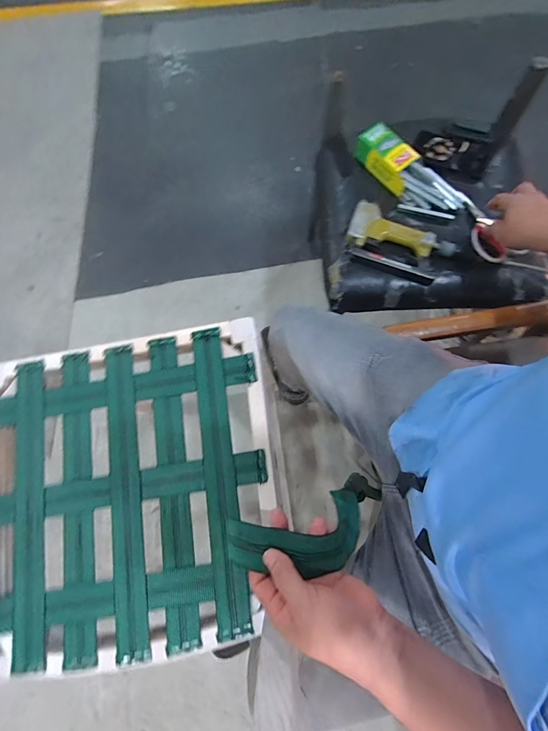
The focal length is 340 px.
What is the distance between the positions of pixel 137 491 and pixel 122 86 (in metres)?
1.837

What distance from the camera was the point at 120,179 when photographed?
141.8 cm

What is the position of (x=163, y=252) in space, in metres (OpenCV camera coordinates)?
(-0.425, -0.435, 1.317)

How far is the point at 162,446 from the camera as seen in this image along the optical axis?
1.673 ft

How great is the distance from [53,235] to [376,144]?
1.252 meters

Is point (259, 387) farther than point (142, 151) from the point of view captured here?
No

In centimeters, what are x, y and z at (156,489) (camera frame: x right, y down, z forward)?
(-16.7, 17.7, 49.6)

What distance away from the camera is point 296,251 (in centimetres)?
126.9

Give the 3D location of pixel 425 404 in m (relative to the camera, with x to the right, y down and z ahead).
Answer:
(0.208, 0.053, 0.470)

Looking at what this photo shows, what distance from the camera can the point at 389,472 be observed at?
53.1 centimetres

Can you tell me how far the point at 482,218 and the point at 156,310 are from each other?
3.270ft

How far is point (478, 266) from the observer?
26.49 inches

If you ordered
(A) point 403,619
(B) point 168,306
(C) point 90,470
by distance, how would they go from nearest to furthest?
1. (A) point 403,619
2. (C) point 90,470
3. (B) point 168,306

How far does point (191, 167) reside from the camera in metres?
1.441

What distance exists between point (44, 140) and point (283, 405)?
1654 millimetres

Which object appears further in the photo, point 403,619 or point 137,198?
point 137,198

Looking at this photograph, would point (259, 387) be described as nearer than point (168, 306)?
Yes

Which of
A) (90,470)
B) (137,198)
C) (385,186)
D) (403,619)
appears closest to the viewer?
(403,619)

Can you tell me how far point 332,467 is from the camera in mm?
1018

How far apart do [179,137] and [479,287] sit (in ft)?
4.776

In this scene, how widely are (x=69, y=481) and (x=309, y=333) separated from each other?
1.418ft

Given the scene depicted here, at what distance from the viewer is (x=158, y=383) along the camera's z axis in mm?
531

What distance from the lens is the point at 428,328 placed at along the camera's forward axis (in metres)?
0.609
